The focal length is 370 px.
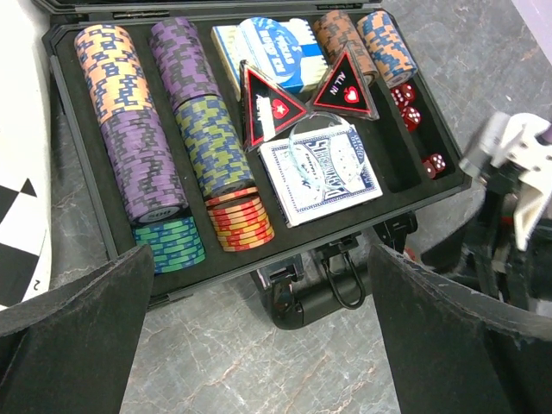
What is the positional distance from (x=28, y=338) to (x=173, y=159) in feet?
0.65

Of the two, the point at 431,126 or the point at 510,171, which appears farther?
the point at 431,126

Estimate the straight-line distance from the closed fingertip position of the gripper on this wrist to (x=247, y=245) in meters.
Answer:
0.10

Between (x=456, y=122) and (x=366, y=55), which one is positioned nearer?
(x=366, y=55)

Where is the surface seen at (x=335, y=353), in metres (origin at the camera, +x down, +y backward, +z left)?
(0.123, -0.315, -0.050)

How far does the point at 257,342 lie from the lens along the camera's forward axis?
0.960ft

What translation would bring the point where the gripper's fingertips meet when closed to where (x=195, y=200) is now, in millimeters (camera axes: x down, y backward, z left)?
(-23, -105, 49)

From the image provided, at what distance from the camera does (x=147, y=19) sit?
280mm

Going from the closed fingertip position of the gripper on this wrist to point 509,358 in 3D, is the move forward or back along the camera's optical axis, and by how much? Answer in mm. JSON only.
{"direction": "back", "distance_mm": 84}

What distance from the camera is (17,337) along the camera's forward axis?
0.07m

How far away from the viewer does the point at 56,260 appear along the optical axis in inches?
10.11

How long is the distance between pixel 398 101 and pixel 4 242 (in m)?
0.36

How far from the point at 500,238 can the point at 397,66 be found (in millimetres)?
189

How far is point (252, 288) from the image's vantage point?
304mm

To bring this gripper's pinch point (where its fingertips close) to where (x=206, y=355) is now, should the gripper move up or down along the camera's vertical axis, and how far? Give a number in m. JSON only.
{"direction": "down", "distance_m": 0.092}

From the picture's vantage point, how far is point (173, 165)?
0.815 feet

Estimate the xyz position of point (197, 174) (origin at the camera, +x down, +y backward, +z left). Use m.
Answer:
(-0.022, -0.257, 0.054)

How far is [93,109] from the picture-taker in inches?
9.71

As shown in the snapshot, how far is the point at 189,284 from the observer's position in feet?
0.78

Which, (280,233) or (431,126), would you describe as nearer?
(280,233)

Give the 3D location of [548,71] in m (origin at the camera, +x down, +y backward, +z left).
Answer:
(-0.211, -0.587, -0.422)

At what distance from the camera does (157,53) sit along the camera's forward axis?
0.889ft

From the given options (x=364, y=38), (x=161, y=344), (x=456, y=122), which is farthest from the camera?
(x=456, y=122)

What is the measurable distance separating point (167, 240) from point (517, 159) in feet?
0.66

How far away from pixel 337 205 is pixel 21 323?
0.780 ft

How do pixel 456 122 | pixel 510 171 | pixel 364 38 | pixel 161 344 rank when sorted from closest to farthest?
pixel 510 171 → pixel 161 344 → pixel 364 38 → pixel 456 122

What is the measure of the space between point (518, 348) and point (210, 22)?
1.020ft
